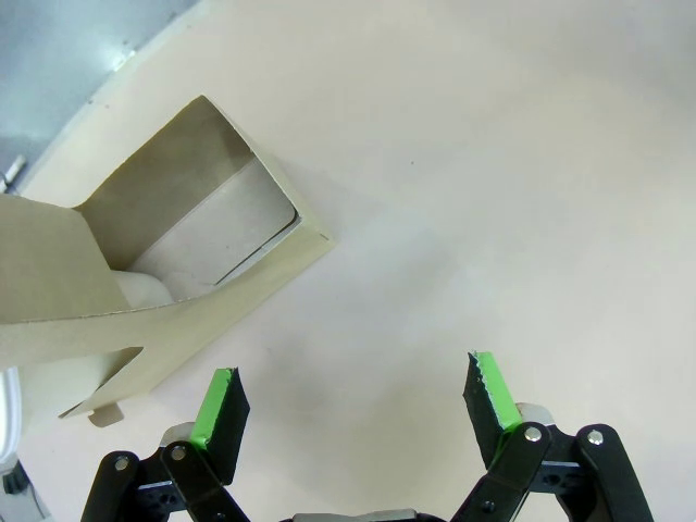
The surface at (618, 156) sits 22.2 cm from the camera.
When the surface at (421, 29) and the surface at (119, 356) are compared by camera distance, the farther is the surface at (421, 29).
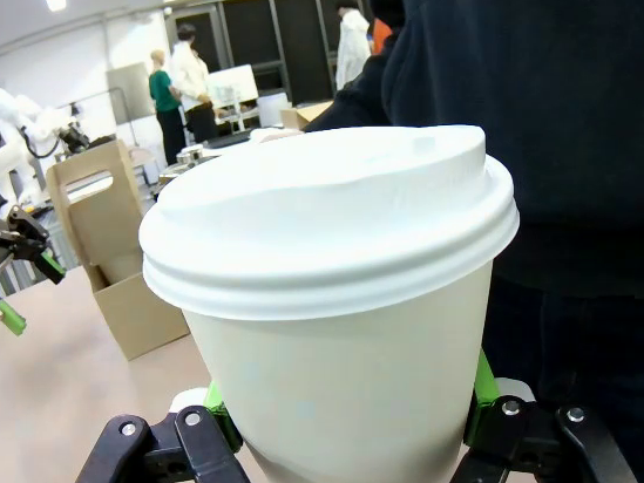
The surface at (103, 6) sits 446.4 cm from the camera.
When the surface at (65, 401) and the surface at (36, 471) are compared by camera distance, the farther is the surface at (65, 401).
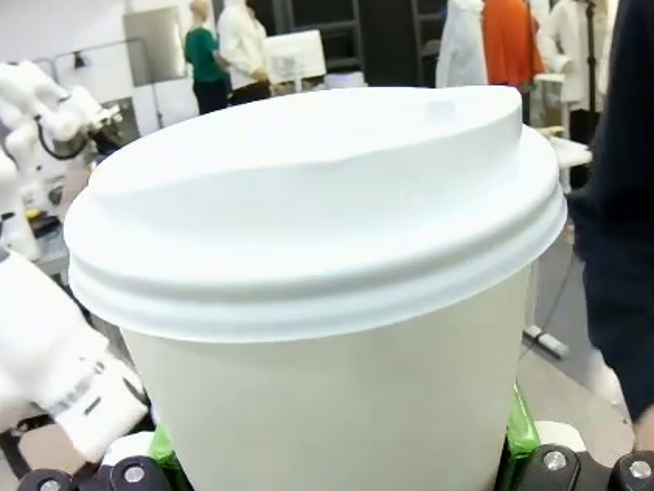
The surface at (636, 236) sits 49.2 cm from the camera.
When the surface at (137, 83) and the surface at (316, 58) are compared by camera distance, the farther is the surface at (137, 83).
